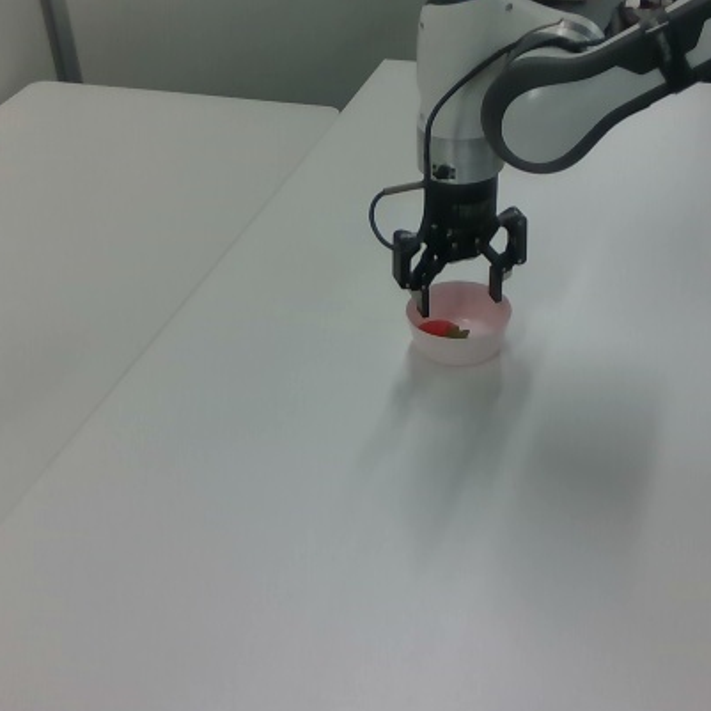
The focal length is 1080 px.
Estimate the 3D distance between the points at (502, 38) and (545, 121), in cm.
12.4
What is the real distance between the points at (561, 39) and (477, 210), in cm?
19.8
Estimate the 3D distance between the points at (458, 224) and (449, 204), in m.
0.02
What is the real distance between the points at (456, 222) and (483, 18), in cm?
20.7
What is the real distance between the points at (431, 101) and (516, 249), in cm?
20.8
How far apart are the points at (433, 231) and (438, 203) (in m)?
0.04
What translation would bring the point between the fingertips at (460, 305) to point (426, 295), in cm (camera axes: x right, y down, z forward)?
-4.0, -1.0, -3.3
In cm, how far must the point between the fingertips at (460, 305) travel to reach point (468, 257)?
6.7
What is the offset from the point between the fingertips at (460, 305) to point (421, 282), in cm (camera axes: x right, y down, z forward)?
-4.7, -2.2, -4.6
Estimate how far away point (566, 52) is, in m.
0.91
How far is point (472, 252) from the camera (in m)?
1.14
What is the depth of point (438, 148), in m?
1.04
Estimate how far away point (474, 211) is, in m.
1.08
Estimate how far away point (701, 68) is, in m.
0.86
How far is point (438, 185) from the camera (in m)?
1.07
